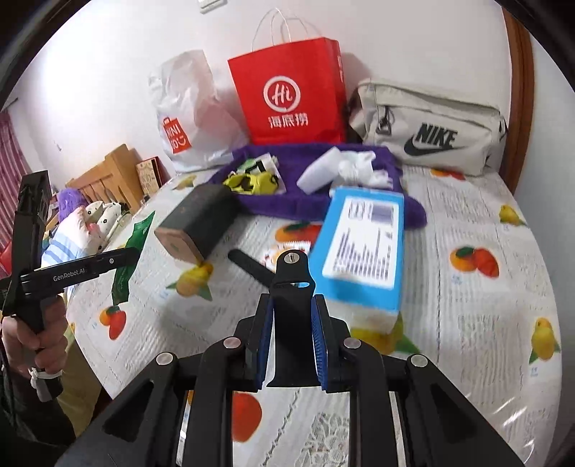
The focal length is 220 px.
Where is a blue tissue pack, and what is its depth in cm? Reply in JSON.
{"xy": [363, 244], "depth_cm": 20.4}
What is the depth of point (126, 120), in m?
0.672
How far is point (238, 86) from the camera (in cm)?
40.9
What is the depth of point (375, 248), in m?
0.198
